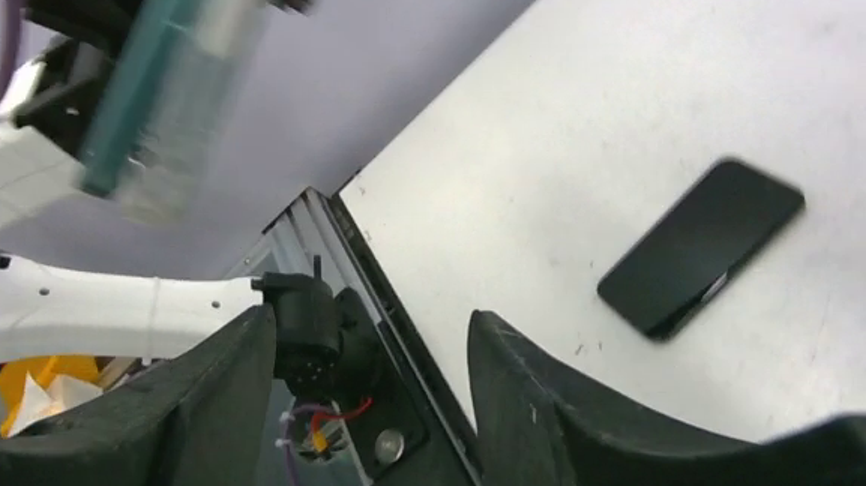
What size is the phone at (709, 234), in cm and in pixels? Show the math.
True size ≈ 14.5 cm
Edges: (626, 318), (769, 175)
Apparent size = √((769 − 626)² + (318 − 175)²) = 202 px
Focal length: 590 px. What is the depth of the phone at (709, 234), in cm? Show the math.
Depth = focal length × true size ÷ apparent size = 590 × 14.5 ÷ 202 = 42.4 cm
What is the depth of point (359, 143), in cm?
76.8
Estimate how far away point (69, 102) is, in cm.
26.6
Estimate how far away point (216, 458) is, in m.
0.097
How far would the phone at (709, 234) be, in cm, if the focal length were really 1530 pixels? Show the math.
Depth = focal length × true size ÷ apparent size = 1530 × 14.5 ÷ 202 = 109.8 cm
